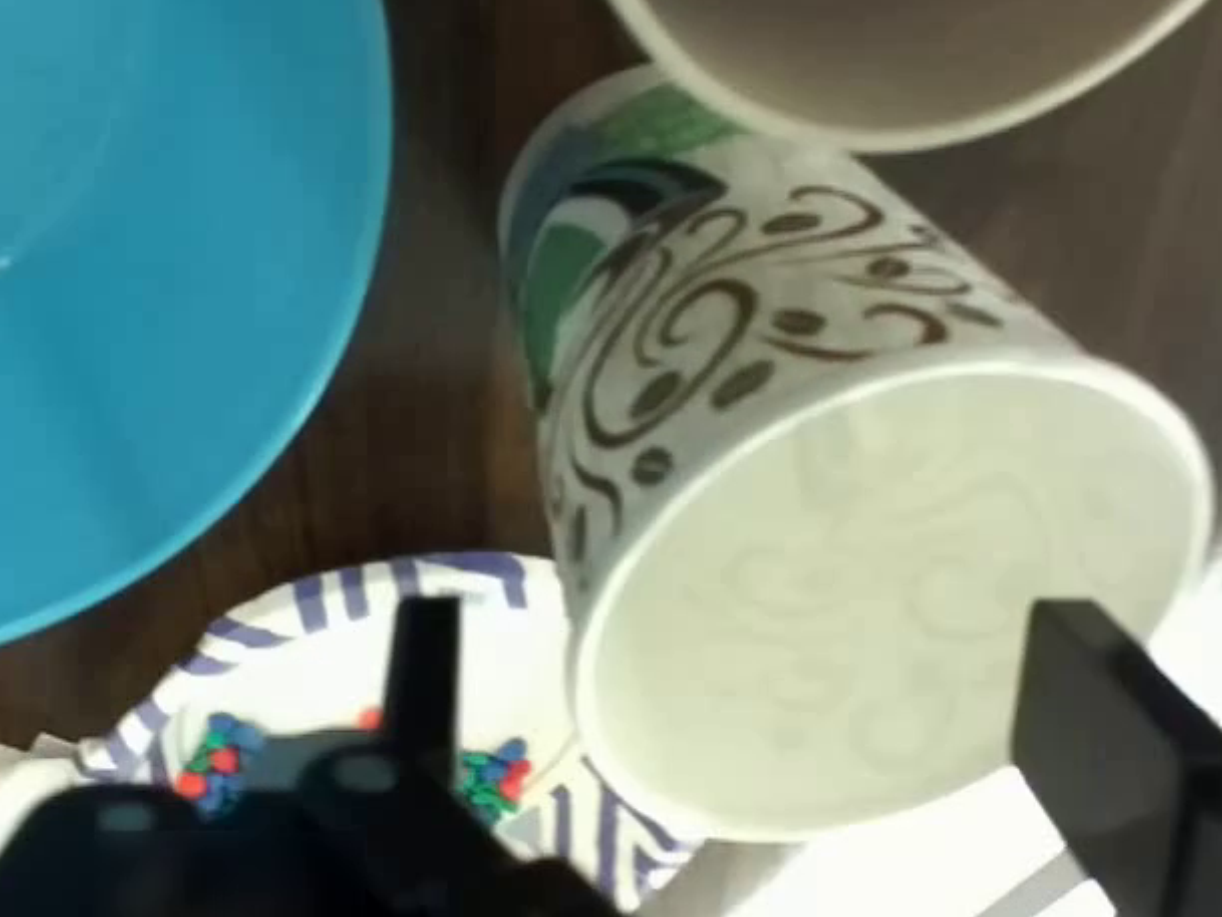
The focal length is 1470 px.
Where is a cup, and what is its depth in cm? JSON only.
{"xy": [851, 462], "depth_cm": 17.5}
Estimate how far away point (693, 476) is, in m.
0.172
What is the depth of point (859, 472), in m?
0.176
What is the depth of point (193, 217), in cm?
23.0
